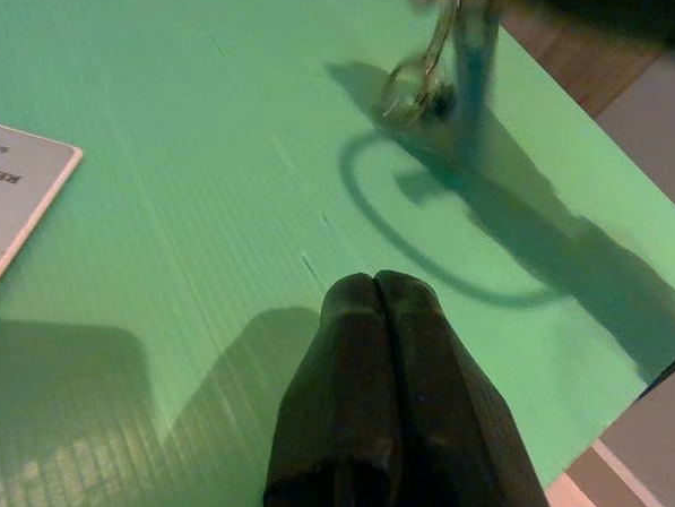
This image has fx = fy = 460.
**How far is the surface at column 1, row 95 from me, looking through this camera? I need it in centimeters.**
about 13.6 centimeters

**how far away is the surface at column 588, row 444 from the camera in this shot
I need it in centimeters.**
about 14.9 centimeters

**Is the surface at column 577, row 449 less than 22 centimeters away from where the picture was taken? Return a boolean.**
true

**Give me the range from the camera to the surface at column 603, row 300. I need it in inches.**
about 7.5 inches

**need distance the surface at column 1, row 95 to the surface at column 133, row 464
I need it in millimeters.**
about 114 millimeters

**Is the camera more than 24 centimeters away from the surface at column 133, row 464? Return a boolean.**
false

